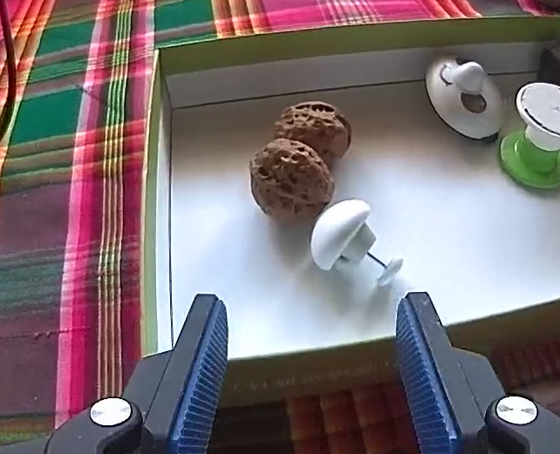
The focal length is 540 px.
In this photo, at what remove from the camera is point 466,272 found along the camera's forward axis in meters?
0.18

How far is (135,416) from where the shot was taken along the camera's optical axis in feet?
0.27

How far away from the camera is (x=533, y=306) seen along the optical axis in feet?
0.43

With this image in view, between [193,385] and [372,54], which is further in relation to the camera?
[372,54]

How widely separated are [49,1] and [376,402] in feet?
1.10

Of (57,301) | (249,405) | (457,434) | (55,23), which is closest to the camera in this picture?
(457,434)

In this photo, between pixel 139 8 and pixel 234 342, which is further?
pixel 139 8

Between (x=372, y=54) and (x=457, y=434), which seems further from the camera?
(x=372, y=54)

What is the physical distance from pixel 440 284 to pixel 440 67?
98 millimetres

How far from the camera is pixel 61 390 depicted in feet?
0.53

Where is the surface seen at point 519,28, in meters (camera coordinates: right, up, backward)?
(0.115, 0.094, -0.227)

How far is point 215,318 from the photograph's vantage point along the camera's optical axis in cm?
11.3

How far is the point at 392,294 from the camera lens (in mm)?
179

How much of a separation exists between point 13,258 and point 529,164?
0.695 feet

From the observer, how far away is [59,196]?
215mm

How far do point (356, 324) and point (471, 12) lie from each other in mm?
222

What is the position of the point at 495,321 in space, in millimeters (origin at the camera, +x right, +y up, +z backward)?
(57, -26, -135)

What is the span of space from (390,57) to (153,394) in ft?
0.64

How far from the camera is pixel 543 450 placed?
0.225 feet

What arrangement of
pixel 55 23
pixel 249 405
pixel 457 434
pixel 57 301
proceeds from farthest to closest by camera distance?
pixel 55 23, pixel 57 301, pixel 249 405, pixel 457 434

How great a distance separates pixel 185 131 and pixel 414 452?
0.527ft

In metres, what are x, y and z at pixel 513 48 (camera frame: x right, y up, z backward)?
(0.114, 0.086, -0.236)

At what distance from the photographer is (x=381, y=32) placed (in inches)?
8.78
